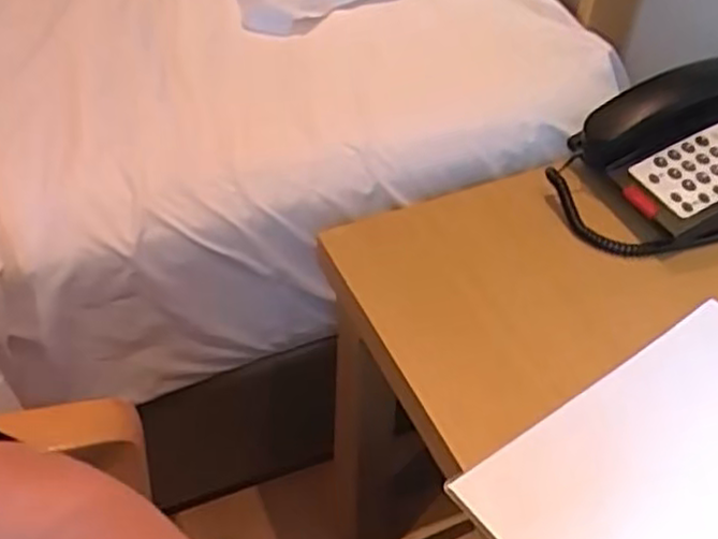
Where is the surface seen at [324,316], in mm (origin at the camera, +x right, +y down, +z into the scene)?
(-41, 56, 899)

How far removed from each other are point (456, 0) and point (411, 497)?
0.710 metres

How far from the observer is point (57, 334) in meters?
0.757

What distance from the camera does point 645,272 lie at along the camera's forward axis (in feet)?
2.289

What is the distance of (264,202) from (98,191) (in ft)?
0.535

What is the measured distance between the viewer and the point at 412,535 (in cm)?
104.5

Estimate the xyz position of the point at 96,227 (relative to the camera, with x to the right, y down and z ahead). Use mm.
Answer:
(-251, -39, 733)

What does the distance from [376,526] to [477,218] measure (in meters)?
0.643

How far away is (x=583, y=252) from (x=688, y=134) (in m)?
0.164

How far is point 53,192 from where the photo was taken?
2.439 ft

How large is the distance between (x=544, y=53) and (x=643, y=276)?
335 millimetres

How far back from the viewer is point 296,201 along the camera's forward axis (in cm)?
80.5

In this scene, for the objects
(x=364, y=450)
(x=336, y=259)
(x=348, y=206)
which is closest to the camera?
(x=336, y=259)

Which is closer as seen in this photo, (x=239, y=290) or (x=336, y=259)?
(x=336, y=259)

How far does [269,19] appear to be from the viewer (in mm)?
978

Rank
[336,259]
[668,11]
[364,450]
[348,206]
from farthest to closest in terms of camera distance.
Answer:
1. [364,450]
2. [668,11]
3. [348,206]
4. [336,259]

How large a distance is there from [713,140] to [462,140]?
0.263 m

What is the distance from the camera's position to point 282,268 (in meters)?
0.820

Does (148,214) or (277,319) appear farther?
(277,319)

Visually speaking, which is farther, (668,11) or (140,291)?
(668,11)

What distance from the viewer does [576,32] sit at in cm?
92.0

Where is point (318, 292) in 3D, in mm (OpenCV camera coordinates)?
(-47, 27, 867)

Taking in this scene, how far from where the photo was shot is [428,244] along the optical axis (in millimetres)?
719
